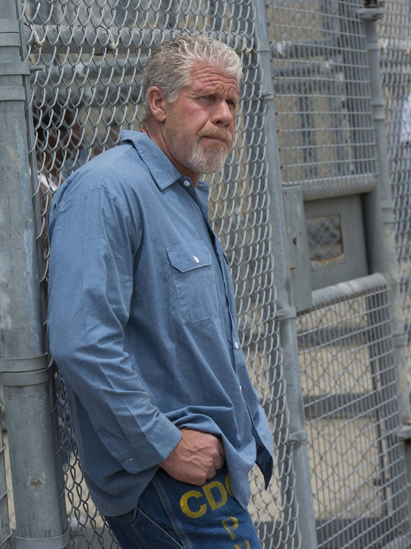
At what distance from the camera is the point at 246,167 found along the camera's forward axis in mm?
6312

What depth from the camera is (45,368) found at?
159 inches

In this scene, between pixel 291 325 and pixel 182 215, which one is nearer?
pixel 182 215

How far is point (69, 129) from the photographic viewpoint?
4293mm

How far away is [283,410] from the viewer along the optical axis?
6211mm

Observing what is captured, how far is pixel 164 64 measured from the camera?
4082 millimetres

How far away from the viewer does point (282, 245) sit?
6.25 metres

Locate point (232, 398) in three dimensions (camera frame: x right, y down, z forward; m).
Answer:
(0.09, 0.40, 4.06)

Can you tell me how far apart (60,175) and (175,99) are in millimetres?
618

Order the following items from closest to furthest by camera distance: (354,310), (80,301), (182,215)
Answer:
(80,301) → (182,215) → (354,310)

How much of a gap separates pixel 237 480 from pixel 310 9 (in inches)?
154

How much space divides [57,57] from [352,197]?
3.12 m

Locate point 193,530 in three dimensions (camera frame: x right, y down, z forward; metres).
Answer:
(-0.04, 0.75, 3.69)

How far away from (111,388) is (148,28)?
2441 mm

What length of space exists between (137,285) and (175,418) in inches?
16.5

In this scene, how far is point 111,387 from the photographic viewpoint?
10.8 ft

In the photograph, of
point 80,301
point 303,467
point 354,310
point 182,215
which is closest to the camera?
point 80,301

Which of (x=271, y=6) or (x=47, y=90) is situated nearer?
(x=271, y=6)

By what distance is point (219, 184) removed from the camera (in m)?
5.84

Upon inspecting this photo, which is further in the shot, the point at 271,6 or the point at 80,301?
the point at 271,6

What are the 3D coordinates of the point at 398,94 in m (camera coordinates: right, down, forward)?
(1.37, -1.28, 8.94)

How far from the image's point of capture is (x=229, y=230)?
5.91m

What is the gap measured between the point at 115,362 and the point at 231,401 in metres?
0.78
